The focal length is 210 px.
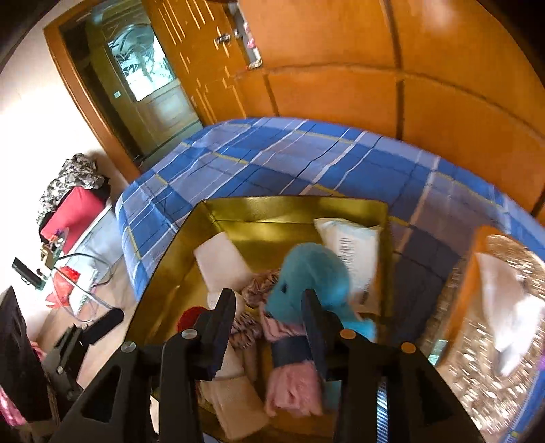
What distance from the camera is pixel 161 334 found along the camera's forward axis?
0.24m

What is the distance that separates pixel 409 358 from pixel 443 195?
30.8 cm

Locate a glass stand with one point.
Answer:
(82, 293)

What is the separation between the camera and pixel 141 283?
1.052ft

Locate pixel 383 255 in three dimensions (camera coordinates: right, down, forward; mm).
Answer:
(120, 19, 194)

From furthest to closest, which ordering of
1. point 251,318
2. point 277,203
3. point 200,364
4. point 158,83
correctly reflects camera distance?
point 158,83 > point 277,203 > point 251,318 > point 200,364

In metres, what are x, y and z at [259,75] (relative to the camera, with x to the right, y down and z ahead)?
(-0.026, -0.486, 0.489)

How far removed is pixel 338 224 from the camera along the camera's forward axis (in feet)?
0.72

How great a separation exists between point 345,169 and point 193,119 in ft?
11.63

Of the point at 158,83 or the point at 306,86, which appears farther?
the point at 158,83

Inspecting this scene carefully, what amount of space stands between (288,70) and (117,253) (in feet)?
5.00

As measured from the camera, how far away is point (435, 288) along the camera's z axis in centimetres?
17.4

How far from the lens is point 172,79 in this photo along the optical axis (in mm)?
2426

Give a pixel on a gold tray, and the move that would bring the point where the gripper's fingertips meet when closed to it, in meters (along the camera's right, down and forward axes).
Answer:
(293, 204), offset (0.031, -0.079, 0.138)

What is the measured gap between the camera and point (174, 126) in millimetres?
2818

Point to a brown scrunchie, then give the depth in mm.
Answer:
(259,286), 194 mm

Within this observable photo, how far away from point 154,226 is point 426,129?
23.82 inches

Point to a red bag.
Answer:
[72, 211]

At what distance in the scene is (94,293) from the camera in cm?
109.8

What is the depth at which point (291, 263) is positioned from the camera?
150 mm

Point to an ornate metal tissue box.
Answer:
(470,379)

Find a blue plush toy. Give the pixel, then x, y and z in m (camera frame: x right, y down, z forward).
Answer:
(310, 273), at (0.027, 0.023, 0.134)

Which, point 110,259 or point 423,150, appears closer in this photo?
point 423,150
